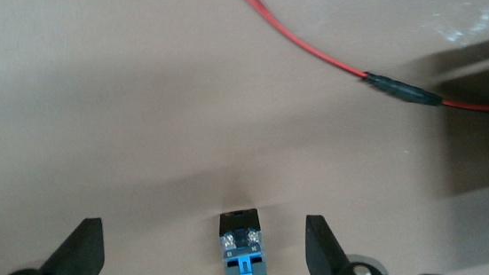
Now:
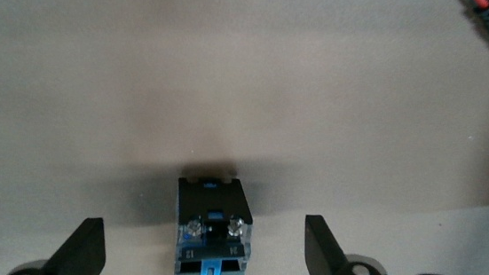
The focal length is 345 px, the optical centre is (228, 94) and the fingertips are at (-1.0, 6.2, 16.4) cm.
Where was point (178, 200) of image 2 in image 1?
[219, 225]
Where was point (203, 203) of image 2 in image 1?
[233, 224]
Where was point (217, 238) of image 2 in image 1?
[241, 241]
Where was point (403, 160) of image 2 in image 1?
[365, 175]
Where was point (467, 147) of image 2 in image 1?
[407, 159]
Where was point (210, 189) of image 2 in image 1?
[239, 216]
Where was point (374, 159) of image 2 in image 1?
[344, 178]
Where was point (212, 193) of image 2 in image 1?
[239, 218]
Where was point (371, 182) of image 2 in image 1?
[349, 195]
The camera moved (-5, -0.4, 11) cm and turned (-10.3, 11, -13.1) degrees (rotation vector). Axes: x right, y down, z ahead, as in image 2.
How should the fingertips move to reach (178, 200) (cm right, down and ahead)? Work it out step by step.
In image 1: (219, 225)
Lens distortion: small
With the camera's turn undone = (219, 225) rotated by (10.3, -11, 13.1) degrees = (132, 148)
Shift in y = 148 − 200 = -52 px
Pixels from centre = 148 − 94 = 54 px
Depth = (focal length × move down − pixels from centre × move ahead) / shift = (345 × (-0.4) − 54 × 11) / (-52) = (-138 − 594) / (-52) = -732 / (-52) = 14.1 cm
Right of the camera = (x − centre x) × depth / focal length = (178 − 228) × 14.1 / 345 = -2.0 cm
Down from the camera = (y − centre y) × depth / focal length = (200 − 94) × 14.1 / 345 = 4.3 cm
Offset = (right, down, depth) − fingertips = (-2.0, 4.3, 14.1) − (-1.0, 6.2, 16.4) = (-1.0, -1.9, -2.3) cm
Between the fingers? no
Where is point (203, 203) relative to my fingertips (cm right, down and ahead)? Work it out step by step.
In image 1: (233, 224)
Lens distortion: small
With the camera's turn undone = (233, 224) rotated by (10.3, -11, 13.1) degrees = (146, 150)
Shift in x = 146 − 203 = -57 px
Pixels from centre = 146 − 228 = -82 px
Depth = (focal length × move right − pixels from centre × move ahead) / shift = (345 × (-5) − (-82) × 11) / (-57) = (-1725 − (-902)) / (-57) = -823 / (-57) = 14.4 cm
Right of the camera = (x − centre x) × depth / focal length = (203 − 228) × 14.4 / 345 = -1.0 cm
Down from the camera = (y − centre y) × depth / focal length = (203 − 94) × 14.4 / 345 = 4.5 cm
Offset = (right, down, depth) − fingertips = (-1.0, 4.5, 14.4) − (-1.0, 6.2, 16.4) = (0.0, -1.7, -2.0) cm
Between the fingers? no
